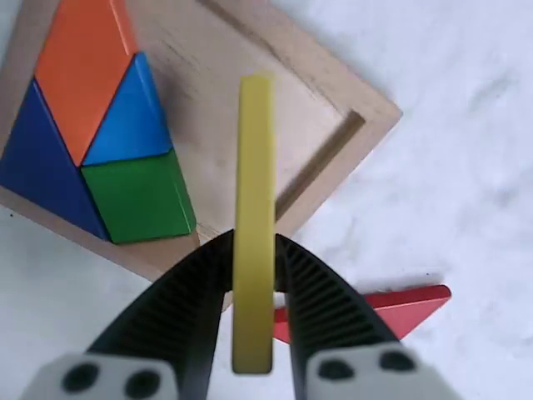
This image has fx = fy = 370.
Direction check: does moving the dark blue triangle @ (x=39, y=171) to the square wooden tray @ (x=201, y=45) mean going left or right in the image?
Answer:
Right
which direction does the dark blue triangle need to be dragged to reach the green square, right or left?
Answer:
Right
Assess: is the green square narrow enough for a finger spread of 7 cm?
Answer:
Yes
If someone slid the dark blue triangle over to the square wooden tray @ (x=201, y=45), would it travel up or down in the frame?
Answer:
Up
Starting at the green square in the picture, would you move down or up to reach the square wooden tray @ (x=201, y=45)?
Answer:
Up
